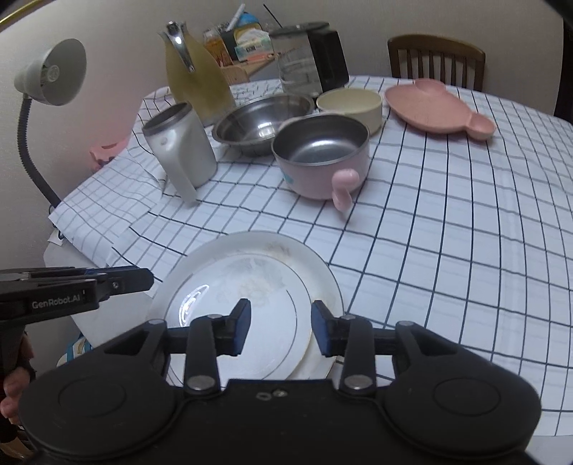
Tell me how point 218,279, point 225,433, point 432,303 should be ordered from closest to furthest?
point 225,433 < point 432,303 < point 218,279

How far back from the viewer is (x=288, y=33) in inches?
15.43

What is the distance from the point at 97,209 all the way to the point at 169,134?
247mm

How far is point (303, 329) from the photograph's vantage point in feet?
0.78

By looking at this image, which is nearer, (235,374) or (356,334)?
(356,334)

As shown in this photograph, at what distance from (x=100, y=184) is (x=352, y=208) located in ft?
1.75

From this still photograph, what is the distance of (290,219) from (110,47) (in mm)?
908

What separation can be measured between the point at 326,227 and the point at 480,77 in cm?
117.2

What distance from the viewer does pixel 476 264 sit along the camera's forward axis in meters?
0.23

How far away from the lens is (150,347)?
0.07 metres

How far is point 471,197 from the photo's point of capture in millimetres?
282

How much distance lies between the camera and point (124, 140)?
0.74 m

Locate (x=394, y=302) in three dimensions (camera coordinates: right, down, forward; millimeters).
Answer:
(110, 58, 239)

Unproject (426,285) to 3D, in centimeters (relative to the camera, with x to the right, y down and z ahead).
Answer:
(14.7, 4.2, 23.9)

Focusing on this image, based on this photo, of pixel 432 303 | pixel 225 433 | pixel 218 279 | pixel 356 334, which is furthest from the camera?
pixel 218 279

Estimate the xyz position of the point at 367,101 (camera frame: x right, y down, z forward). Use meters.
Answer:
(0.155, -0.255, 0.411)

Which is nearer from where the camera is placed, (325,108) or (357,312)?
(357,312)

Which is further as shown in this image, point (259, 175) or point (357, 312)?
point (259, 175)

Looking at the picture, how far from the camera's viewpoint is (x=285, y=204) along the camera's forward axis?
35.8 centimetres

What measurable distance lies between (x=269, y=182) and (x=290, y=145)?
0.07 m

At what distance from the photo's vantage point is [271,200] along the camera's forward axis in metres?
0.37

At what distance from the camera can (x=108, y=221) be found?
41.6 cm

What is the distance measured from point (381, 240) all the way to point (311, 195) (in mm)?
102
